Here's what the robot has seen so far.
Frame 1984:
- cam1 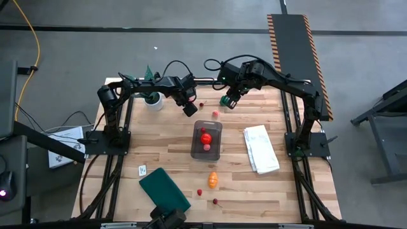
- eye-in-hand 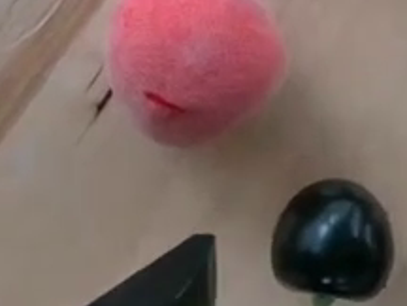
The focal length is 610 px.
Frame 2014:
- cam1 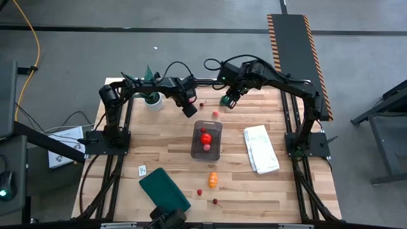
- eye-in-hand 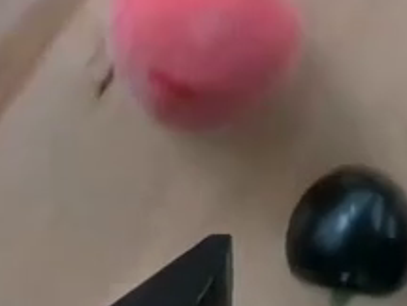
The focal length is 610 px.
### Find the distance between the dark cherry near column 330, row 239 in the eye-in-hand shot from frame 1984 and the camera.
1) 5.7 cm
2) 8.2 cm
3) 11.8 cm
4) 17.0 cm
3)

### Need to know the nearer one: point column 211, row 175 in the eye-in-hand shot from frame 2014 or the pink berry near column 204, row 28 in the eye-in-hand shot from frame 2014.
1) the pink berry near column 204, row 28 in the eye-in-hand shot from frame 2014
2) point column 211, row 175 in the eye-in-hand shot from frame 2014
1)

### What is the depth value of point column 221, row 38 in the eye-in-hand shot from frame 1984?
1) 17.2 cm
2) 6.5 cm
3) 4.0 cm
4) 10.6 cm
4)

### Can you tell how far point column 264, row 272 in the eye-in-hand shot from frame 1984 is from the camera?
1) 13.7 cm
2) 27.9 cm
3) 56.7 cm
1)

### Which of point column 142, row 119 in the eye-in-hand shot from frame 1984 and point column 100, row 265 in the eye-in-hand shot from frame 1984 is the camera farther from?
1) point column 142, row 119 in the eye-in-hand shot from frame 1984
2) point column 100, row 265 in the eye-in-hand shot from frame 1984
2)

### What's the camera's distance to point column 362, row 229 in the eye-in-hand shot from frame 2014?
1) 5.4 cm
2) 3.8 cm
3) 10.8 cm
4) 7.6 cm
3)

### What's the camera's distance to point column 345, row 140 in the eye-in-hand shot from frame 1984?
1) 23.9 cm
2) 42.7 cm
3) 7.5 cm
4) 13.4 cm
4)

